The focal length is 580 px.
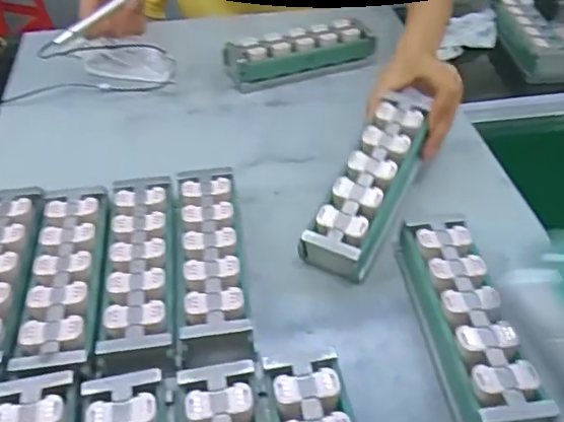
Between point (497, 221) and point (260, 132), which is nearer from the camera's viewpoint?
point (497, 221)

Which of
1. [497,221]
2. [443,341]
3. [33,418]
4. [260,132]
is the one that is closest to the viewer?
[33,418]

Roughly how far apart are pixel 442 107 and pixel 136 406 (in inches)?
15.08

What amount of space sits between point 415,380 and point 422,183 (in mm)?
233

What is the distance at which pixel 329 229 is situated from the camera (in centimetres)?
49.8

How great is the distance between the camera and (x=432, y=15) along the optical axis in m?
0.68

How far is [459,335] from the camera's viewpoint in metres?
0.42

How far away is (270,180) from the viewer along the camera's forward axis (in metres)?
0.62

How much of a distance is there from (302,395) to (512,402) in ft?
0.46

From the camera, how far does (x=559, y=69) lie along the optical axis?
79.3cm

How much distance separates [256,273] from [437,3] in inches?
15.93

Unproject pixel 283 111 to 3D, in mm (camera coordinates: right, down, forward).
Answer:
(2, -125, 718)

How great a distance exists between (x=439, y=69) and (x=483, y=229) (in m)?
0.16

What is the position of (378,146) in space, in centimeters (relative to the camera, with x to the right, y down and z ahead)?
(9.2, -6.1, 54.4)

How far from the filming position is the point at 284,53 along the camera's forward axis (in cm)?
74.7

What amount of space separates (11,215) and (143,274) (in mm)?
151

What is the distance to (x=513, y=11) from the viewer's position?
2.881 ft

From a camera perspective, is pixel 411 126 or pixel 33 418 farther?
pixel 411 126

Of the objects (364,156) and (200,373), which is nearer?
(200,373)

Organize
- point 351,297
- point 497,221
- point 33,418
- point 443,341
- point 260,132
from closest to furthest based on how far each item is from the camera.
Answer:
point 33,418 < point 443,341 < point 351,297 < point 497,221 < point 260,132

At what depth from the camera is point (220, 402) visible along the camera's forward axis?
1.263 ft

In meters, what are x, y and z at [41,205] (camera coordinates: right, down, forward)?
(-0.221, -0.005, 0.528)

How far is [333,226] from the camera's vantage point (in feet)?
1.63
